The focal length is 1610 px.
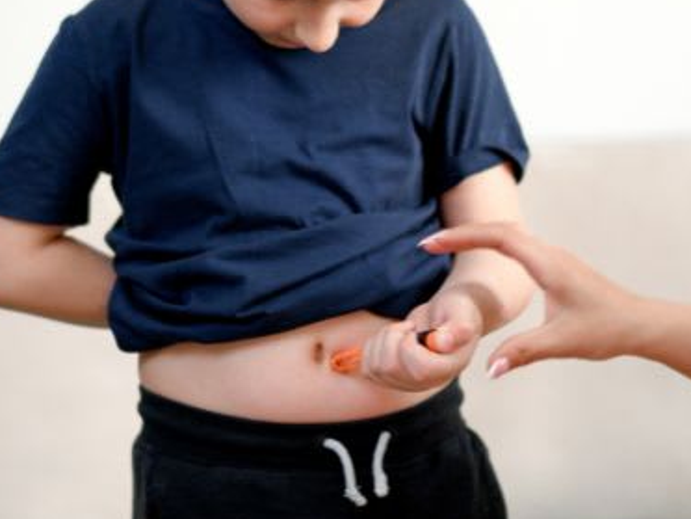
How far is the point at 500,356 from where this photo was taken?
99 cm

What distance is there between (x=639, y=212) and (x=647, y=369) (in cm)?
20

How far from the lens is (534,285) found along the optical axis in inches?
49.5

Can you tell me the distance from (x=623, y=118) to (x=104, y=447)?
856mm

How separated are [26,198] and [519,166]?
0.38 meters

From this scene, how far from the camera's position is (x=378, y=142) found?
120cm

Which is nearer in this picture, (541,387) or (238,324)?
(238,324)

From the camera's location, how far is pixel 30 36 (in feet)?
6.86

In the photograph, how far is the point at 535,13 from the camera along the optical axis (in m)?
2.22

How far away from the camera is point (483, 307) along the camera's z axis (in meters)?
1.17

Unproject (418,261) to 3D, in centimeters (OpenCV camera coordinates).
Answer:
(6, 0, 121)

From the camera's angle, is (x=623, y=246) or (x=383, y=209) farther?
(x=623, y=246)

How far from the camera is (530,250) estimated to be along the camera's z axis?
40.2 inches

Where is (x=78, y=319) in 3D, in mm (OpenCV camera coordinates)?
(-212, 47, 1295)

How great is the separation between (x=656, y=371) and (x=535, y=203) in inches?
10.6

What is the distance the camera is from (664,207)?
6.91 feet

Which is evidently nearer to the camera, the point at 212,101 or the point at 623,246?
the point at 212,101

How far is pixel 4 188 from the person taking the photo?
121 centimetres

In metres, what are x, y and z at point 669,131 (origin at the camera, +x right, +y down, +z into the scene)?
(0.46, -0.18, 2.29)

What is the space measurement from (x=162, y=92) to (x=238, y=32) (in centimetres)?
7

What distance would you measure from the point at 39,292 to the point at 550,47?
1.15 meters
